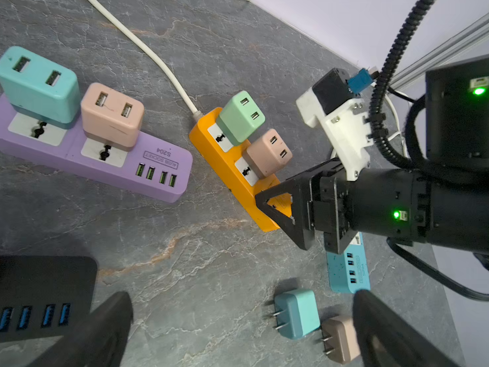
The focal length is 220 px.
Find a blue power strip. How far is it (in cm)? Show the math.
Pixel: (349, 276)
Endpoints: (327, 267), (365, 261)
Size in the image = sqrt((365 - 327)^2 + (267 - 261)^2) = 38 px
True size: about 5.7 cm
Distance = focal length * true size / size in the image = 220 * 5.7 / 38 = 33.0 cm
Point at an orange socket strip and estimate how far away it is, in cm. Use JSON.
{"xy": [220, 159], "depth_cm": 26.7}
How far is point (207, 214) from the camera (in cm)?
26.5
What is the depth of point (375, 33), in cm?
55.0
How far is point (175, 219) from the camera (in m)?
0.245
